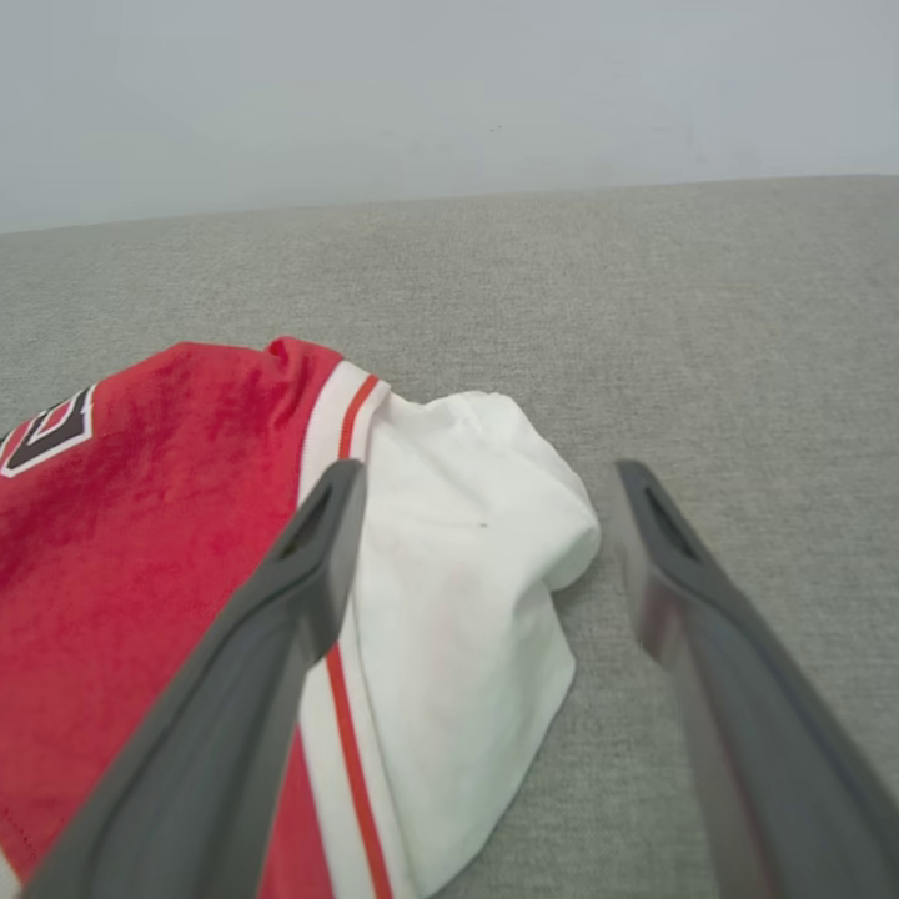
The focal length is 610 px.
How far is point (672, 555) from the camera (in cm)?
8.8
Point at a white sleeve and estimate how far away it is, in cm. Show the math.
Location: (477, 541)
Edges: (357, 635), (571, 654)
Size in the image = √((571 - 357)² + (654 - 635)²) = 215 px
True size ≈ 5.7 cm
Depth = focal length × true size / size in the image = 610 × 5.7 / 215 = 16.2 cm
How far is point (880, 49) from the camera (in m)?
0.448
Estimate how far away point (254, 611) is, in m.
0.077
